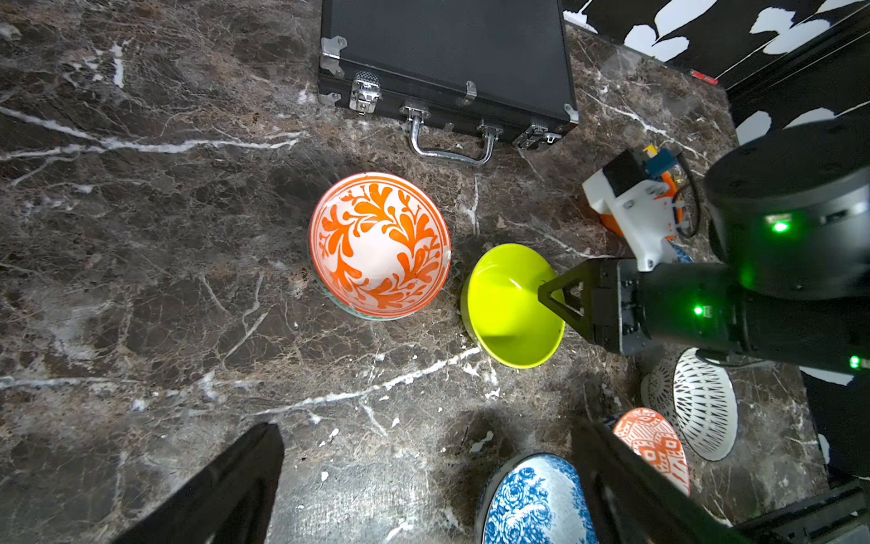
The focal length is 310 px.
### In this image, how far are the gripper's fingertips from the plain yellow bowl seen at <512, 323> in centimeters? Format: JSON
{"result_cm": 25.2}

### The orange-leaf bowl seen at <379, 236> right of the gripper? Format: JSON
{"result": false}

### What left/right and up/down correction puts the metal handle dead ahead of the jaws in centimeters? Format: JSON Count right and down as positive.
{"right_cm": -1.3, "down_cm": -7.6}

### Forward distance along the gripper's axis, fingertips to the metal handle in centimeters? Format: JSON
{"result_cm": 30.1}

